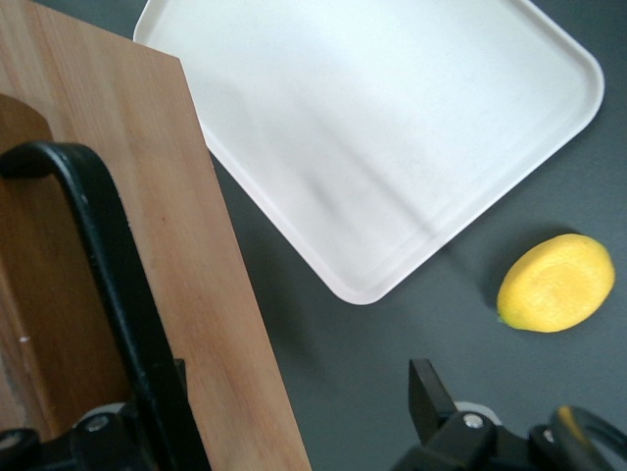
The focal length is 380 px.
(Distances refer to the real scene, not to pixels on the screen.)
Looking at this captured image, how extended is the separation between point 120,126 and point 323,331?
0.28m

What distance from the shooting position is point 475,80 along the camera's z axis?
0.29m

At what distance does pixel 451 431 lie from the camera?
0.301 ft

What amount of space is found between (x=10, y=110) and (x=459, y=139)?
0.28 m

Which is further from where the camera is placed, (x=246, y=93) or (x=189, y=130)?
(x=246, y=93)

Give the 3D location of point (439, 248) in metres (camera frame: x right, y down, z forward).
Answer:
(0.106, 0.011, 0.329)

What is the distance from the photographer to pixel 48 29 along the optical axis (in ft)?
0.50

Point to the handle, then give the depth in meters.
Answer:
(109,266), 0.107 meters

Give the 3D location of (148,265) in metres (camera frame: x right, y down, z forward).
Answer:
(-0.072, 0.013, 0.160)

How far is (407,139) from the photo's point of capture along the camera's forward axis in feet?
1.05

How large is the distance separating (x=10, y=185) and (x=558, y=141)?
0.33m

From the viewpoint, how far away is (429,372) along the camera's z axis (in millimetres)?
124

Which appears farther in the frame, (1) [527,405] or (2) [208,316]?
(1) [527,405]

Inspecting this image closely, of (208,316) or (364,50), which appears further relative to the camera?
(364,50)

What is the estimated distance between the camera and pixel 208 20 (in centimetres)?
37.3

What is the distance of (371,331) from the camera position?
14.56 inches

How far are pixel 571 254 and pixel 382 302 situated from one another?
0.16 metres

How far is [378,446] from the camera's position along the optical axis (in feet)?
1.28
